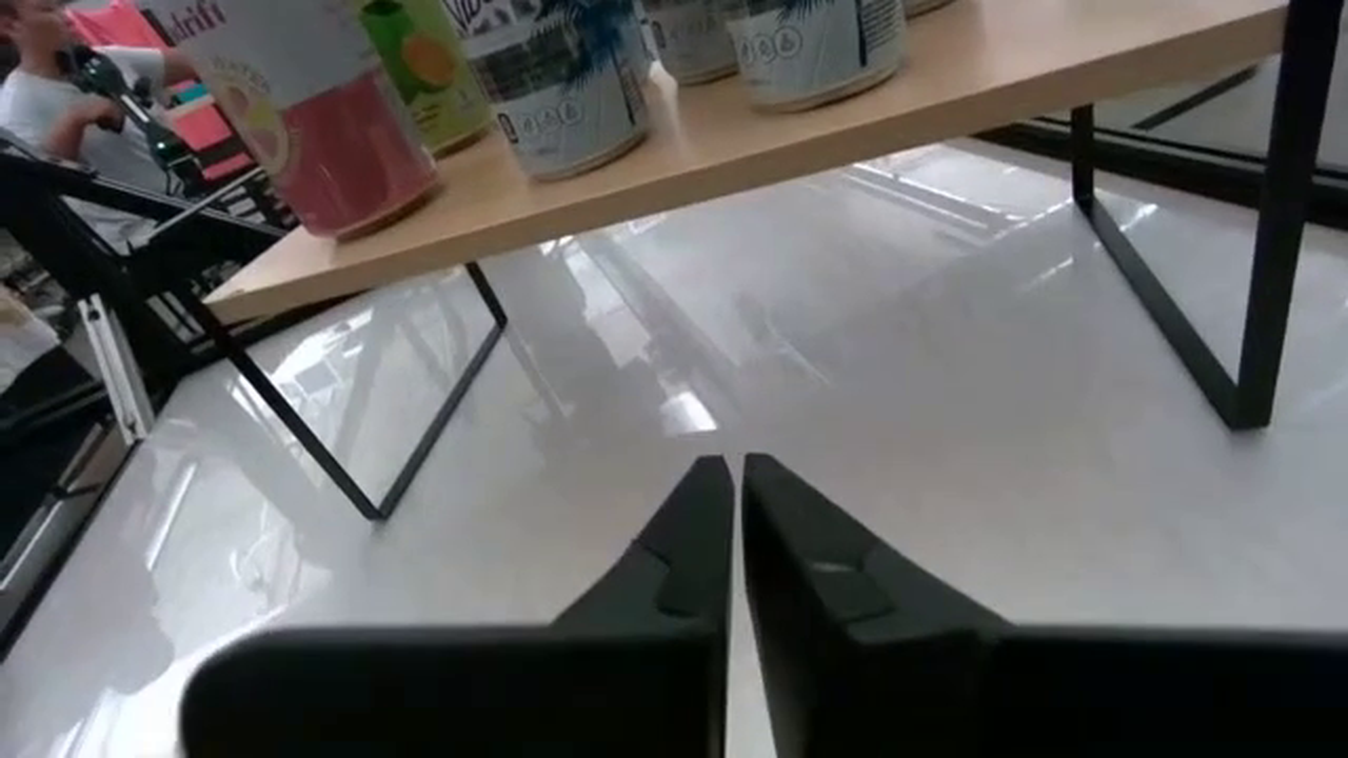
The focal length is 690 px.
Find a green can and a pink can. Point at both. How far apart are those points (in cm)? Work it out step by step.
Green can: pixel (409, 30), depth ≈ 33.6 cm
Pink can: pixel (283, 55), depth ≈ 25.2 cm
Gap in the image plane ≈ 5.4 cm
Depth gap = 33.6 - 25.2 = 8.4 cm
Distance = sqrt(gap in the image plane^2 + depth gap^2) = sqrt(5.4^2 + 8.4^2) = 10.0 cm
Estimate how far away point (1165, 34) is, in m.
0.177
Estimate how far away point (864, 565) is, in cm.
6.8
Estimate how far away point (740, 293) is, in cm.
45.0
